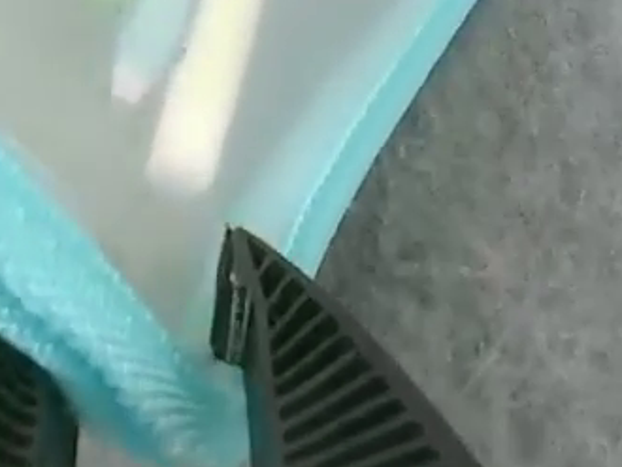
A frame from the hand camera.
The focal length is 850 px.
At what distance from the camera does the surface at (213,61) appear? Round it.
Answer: 0.19 meters
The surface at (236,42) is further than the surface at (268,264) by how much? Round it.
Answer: 0.06 meters
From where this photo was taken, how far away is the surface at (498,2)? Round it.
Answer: 0.23 meters
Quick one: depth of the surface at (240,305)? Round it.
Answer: 0.12 meters
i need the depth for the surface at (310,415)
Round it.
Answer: 0.10 meters
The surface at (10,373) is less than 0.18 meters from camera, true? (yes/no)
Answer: yes
